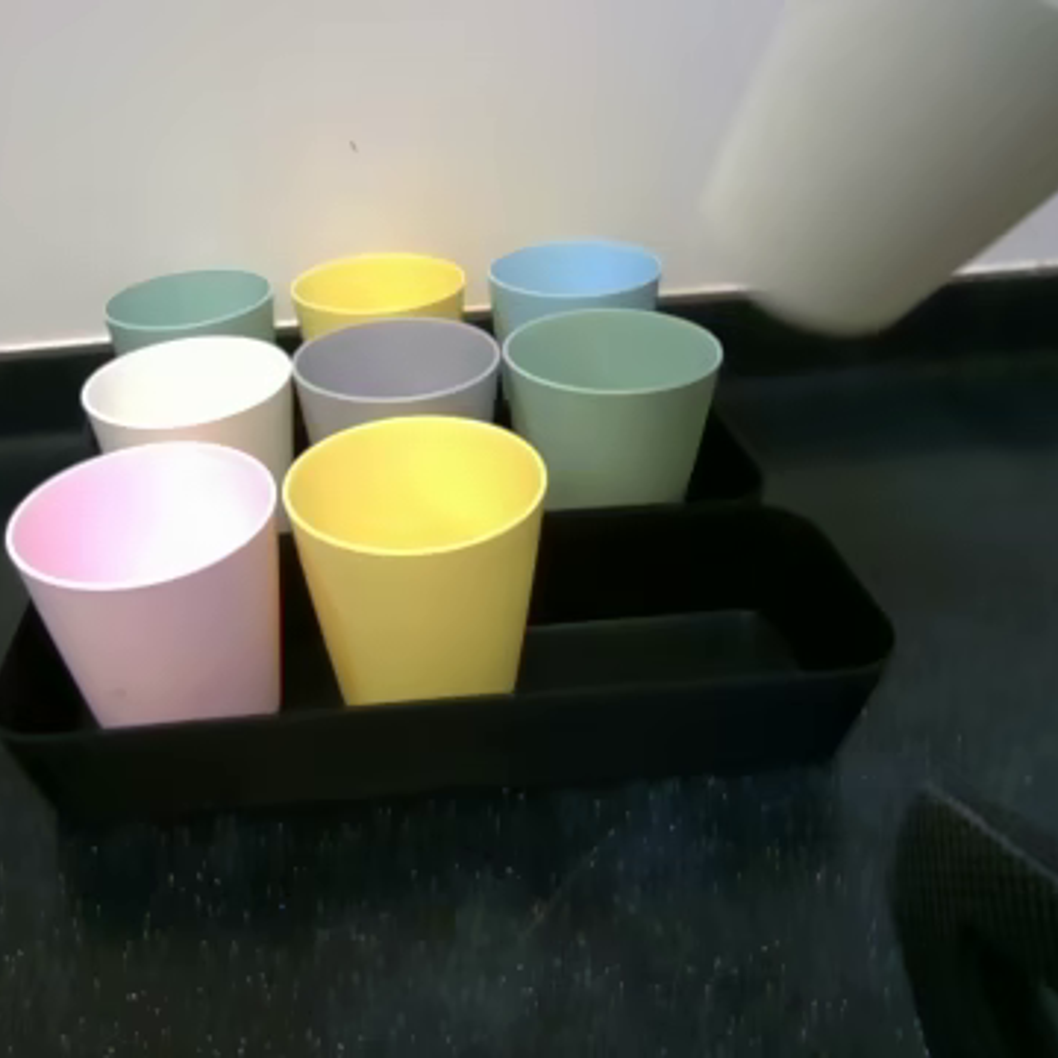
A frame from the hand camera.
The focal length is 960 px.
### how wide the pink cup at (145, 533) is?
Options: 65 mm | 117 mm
65 mm

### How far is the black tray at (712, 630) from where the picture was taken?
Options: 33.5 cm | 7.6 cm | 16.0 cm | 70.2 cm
33.5 cm

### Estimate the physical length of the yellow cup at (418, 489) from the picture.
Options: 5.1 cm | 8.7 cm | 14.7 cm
8.7 cm

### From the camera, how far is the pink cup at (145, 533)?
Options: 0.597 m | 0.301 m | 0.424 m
0.301 m

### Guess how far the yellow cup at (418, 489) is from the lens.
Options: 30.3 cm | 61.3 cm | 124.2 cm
30.3 cm

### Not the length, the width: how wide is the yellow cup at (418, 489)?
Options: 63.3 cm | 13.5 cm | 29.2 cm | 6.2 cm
6.2 cm

